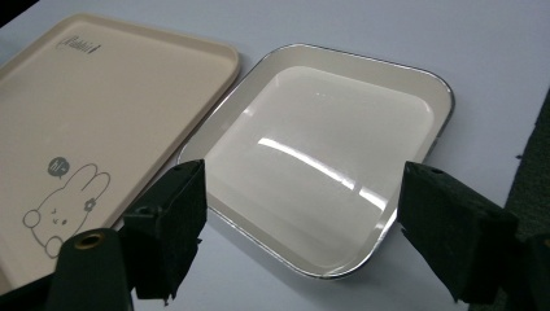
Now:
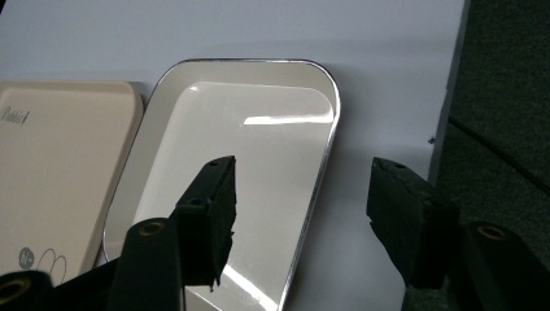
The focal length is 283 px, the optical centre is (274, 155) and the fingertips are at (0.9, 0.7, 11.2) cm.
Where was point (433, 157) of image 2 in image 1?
[516, 172]
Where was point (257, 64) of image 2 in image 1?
[376, 63]
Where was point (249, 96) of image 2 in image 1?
[349, 89]
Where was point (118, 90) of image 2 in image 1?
[220, 52]
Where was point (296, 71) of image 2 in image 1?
[411, 79]
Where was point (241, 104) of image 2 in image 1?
[340, 94]
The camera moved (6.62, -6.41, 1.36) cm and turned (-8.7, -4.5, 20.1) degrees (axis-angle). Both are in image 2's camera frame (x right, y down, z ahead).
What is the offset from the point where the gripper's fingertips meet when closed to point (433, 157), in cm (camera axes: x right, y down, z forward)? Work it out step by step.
Match in image 1: (516, 172)
Lens distortion: small
With the camera's turn undone = (516, 172) rotated by (8.7, 4.5, -20.1) degrees = (546, 32)
Parallax in y = 32 - 157 = -125 px
Pixels from centre = 32 - 155 = -123 px
Depth = (focal length * move down - pixels from centre * move ahead) / parallax = (283 * (-6.41) - (-123) * 1.36) / (-125) = (-1814.03 - (-167.28)) / (-125) = -1646.75 / (-125) = 13.2 cm
Right of the camera = (x - centre x) * depth / focal length = (433 - 274) * 13.2 / 283 = 7.4 cm
Down from the camera = (y - centre y) * depth / focal length = (157 - 155) * 13.2 / 283 = 0.1 cm
From the fingertips = (right, down, depth) - fingertips = (7.4, 0.1, 13.2) - (0.9, 0.7, 11.2) = (6.5, -0.6, 2.0) cm
Would closing now pinch that exact spot? no
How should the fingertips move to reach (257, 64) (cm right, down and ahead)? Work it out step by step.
Match in image 1: (376, 63)
Lens distortion: small
With the camera's turn undone = (376, 63) rotated by (8.7, 4.5, -20.1) degrees = (360, -28)
Parallax in x = 360 - 257 = 103 px
Pixels from centre = 360 - 274 = 86 px
Depth = (focal length * move right - pixels from centre * move ahead) / parallax = (283 * 6.62 - 86 * 1.36) / 103 = (1873.46 - 116.96) / 103 = 1756.5 / 103 = 17.1 cm
Right of the camera = (x - centre x) * depth / focal length = (257 - 274) * 17.1 / 283 = -1.0 cm
Down from the camera = (y - centre y) * depth / focal length = (64 - 155) * 17.1 / 283 = -5.5 cm
From the fingertips = (right, down, depth) - fingertips = (-1.0, -5.5, 17.1) - (0.9, 0.7, 11.2) = (-1.9, -6.2, 5.9) cm
Would closing now pinch that exact spot? no
